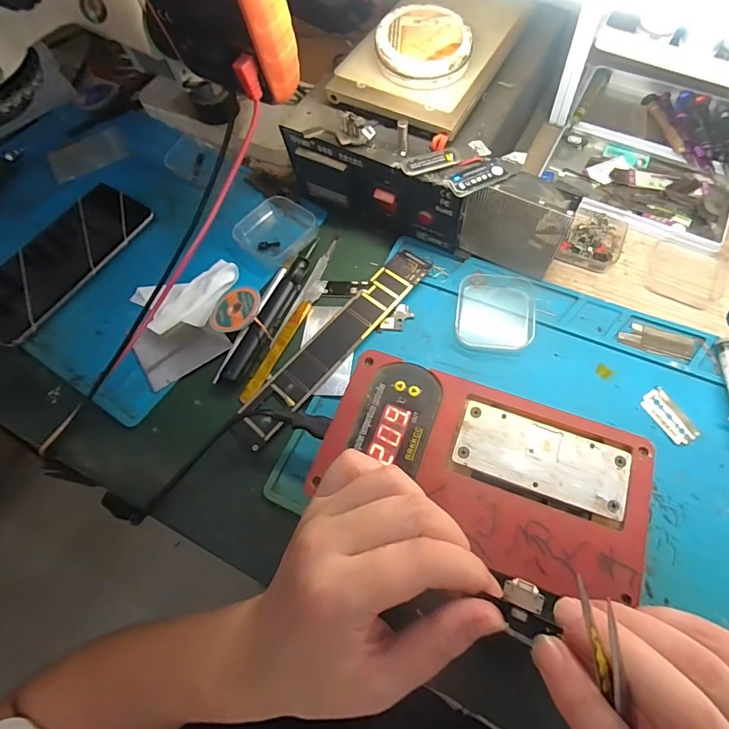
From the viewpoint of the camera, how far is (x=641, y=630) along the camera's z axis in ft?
0.544

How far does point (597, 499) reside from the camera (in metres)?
0.238

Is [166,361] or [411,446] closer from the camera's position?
[411,446]

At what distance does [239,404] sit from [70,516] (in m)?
0.983

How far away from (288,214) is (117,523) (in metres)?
0.979

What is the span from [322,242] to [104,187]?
22.3 centimetres

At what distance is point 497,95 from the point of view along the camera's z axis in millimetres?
337

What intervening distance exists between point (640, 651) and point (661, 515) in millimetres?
162

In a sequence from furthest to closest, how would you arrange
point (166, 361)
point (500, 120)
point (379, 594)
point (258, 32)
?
point (166, 361) > point (500, 120) > point (258, 32) > point (379, 594)

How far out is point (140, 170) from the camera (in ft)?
1.441

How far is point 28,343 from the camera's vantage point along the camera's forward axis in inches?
15.41

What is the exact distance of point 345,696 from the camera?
0.656 ft

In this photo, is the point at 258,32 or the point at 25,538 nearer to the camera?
the point at 258,32

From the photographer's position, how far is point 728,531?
0.893ft

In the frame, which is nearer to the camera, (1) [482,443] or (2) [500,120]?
(1) [482,443]

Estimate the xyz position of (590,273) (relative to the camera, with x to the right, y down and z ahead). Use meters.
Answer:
(0.206, -0.084, 0.362)

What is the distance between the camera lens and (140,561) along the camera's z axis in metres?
1.105

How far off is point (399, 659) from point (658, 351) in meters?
0.290

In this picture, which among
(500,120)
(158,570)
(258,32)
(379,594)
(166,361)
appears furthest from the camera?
(158,570)

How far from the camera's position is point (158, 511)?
12.79 inches

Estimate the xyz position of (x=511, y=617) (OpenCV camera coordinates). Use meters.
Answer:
(0.065, 0.108, 0.188)

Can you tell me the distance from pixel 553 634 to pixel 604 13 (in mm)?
455

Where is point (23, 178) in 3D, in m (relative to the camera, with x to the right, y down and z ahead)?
(-0.345, -0.195, 0.478)
